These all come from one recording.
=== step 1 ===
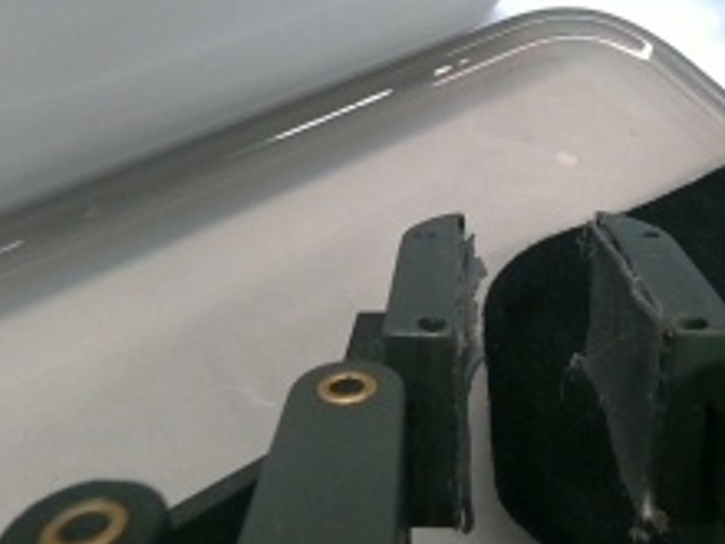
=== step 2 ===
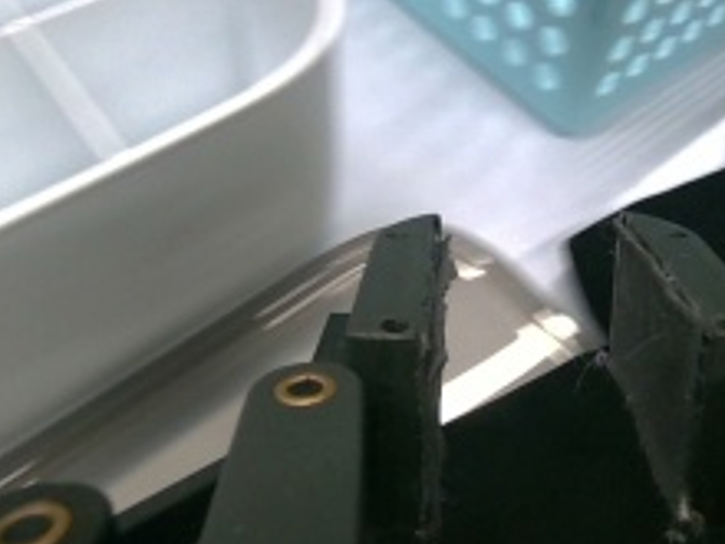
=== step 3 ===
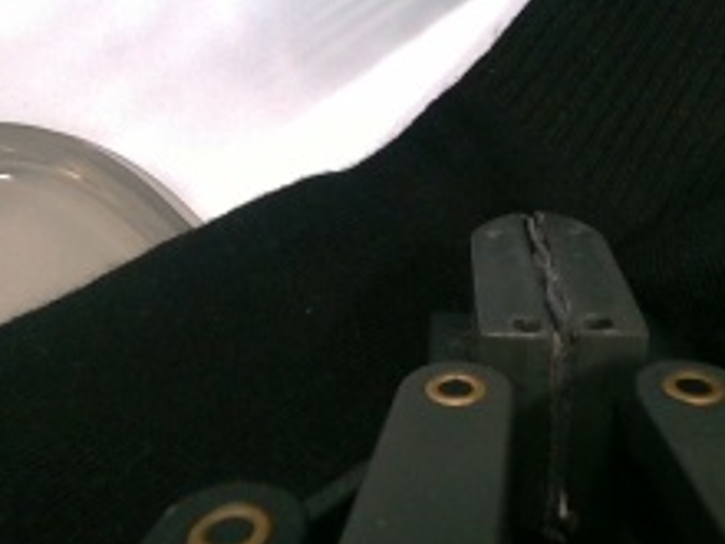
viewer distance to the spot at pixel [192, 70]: 14 cm
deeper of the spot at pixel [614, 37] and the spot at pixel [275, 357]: the spot at pixel [614, 37]
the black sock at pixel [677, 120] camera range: 12 cm
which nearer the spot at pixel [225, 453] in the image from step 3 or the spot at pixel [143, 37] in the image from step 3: the spot at pixel [225, 453] in the image from step 3
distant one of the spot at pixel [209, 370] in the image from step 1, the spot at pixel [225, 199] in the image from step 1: the spot at pixel [225, 199] in the image from step 1
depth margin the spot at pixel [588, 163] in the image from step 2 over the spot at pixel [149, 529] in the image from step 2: 17 cm
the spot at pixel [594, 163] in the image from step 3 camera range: 11 cm
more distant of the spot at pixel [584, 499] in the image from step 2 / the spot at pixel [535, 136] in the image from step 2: the spot at pixel [535, 136] in the image from step 2
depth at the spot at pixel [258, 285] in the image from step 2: 20 cm
